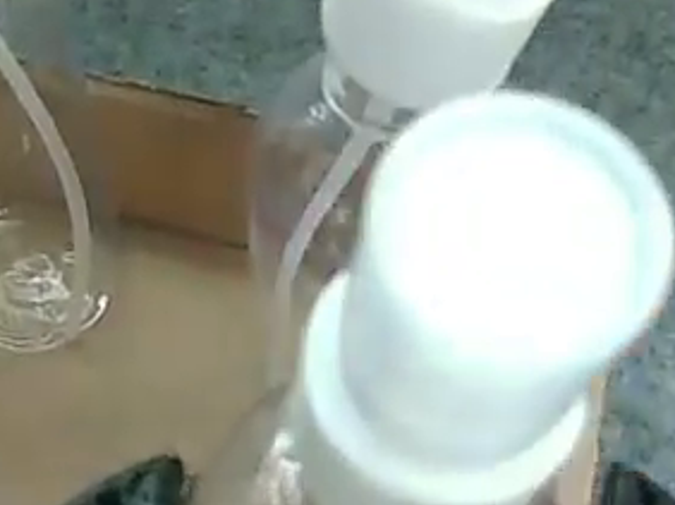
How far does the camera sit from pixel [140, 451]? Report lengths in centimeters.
20.8 centimeters
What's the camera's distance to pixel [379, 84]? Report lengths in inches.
4.7 inches
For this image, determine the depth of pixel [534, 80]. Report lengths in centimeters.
26.8 centimeters
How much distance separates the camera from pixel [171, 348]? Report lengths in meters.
0.221 meters
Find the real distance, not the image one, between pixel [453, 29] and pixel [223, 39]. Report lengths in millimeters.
170 millimeters
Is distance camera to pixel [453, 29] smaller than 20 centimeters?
Yep
